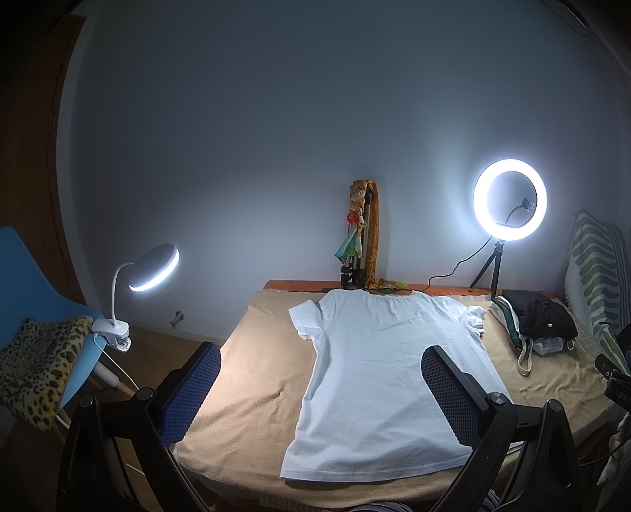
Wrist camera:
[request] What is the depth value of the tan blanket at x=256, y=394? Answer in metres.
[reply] About 0.390 metres
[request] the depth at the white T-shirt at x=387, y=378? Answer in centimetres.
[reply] About 41.3 centimetres
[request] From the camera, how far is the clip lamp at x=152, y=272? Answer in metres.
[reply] About 0.299 metres
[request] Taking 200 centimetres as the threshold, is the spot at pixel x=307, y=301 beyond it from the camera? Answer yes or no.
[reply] No
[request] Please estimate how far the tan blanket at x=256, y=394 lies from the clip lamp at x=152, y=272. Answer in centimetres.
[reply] About 27.6 centimetres
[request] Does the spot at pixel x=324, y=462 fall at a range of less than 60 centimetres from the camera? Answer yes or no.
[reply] Yes
